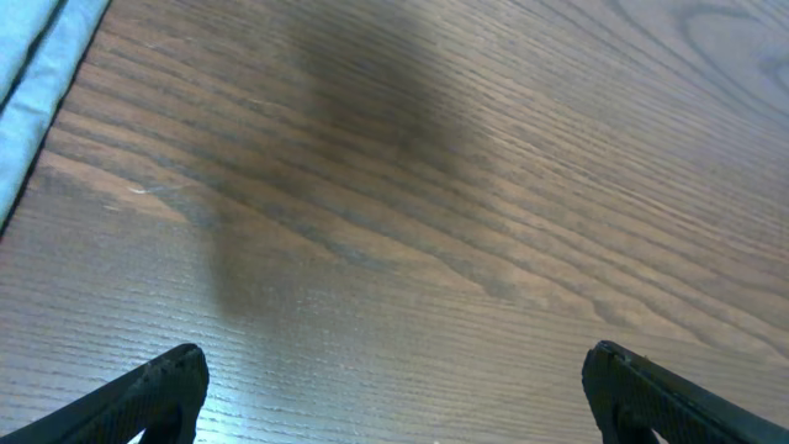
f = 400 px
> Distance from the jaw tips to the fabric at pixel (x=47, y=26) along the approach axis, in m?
0.120 metres
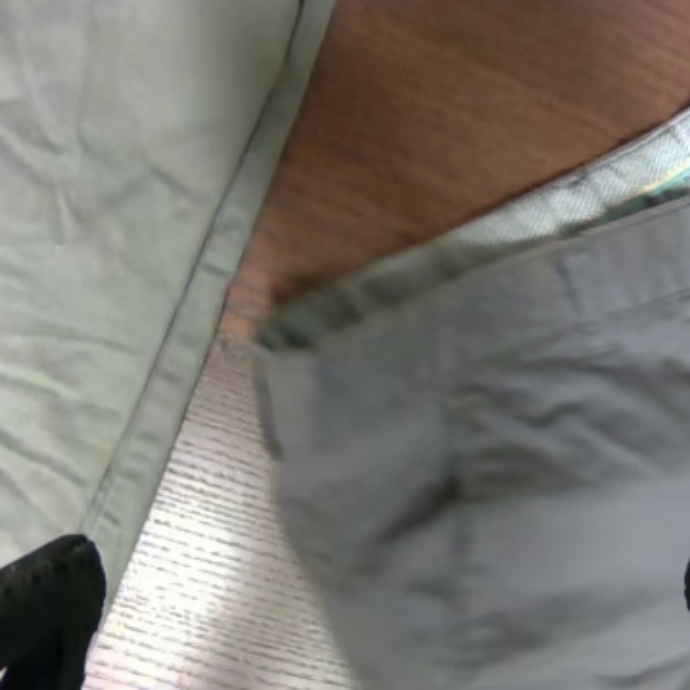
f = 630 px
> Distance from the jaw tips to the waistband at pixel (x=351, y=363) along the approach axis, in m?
0.151 metres
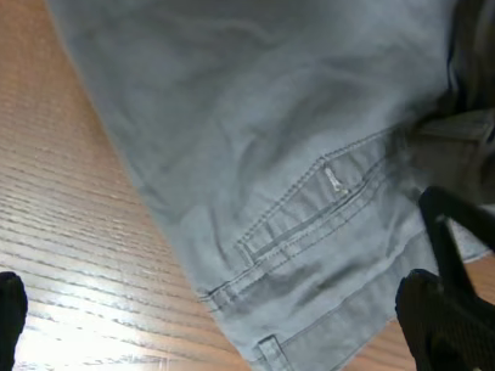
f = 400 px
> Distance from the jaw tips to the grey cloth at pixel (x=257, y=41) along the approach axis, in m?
0.168 metres
